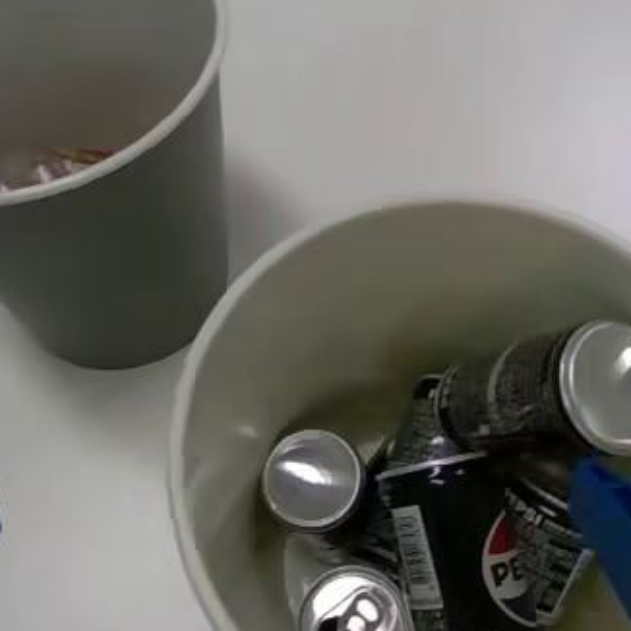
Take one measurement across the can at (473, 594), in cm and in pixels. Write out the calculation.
Physical size ~ 4.8 cm
Edge pixels: (411, 609), (526, 582)
Apparent size = sqrt((526 - 411)**2 + (609 - 582)**2) = 118 px
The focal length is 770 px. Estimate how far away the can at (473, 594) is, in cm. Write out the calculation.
Distance = focal length * physical size / apparent size = 770 * 4.8 / 118 = 31.3 cm
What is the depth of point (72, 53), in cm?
48.2
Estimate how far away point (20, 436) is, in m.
0.506
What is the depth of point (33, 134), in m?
0.517
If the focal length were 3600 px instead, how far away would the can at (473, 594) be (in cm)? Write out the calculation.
Distance = focal length * physical size / apparent size = 3600 * 4.8 / 118 = 146.4 cm
